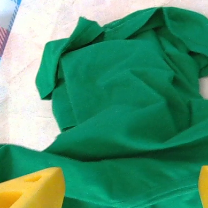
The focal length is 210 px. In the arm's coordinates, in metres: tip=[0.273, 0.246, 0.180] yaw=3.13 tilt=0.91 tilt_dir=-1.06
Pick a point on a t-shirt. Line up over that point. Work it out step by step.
T-shirt: at (135, 114)
Going straight down, the gripper lands at: (188, 170)
Error right in the picture: about -0.040 m
Error up in the picture: about 0.047 m
Picture right, in the arm's axes = (cos(yaw), sin(yaw)) = (cos(3.13), sin(3.13)) = (-1.000, 0.012)
Picture up, in the arm's axes = (-sin(yaw), cos(yaw)) = (-0.012, -1.000)
Move = error right * picture right + error up * picture up = -0.040 * (-1.000, 0.012) + 0.047 * (-0.012, -1.000) = (0.039, -0.047) m
New position = tip + move = (0.273, 0.246) + (0.039, -0.047) = (0.312, 0.199) m
Distance to move = sqrt(0.039^2 + (-0.047)^2) = 0.061 m
Already lined up (within 0.02 m)? 0.061 >= 0.02, so no
